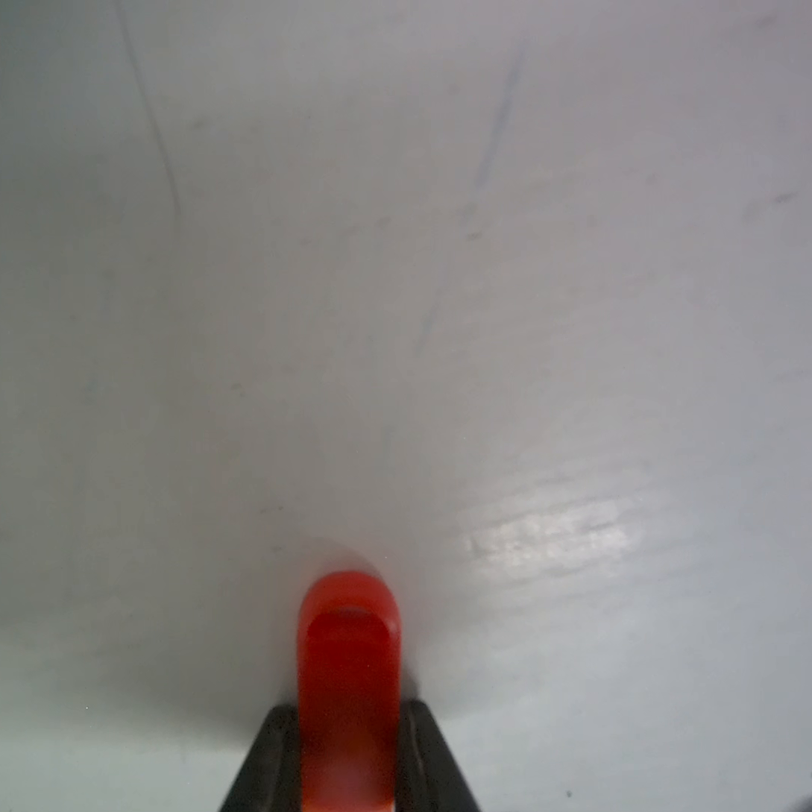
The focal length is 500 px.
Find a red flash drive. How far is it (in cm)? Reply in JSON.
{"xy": [347, 613], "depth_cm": 7.5}
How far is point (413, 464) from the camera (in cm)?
7.1
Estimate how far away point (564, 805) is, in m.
0.096
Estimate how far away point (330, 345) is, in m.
0.065
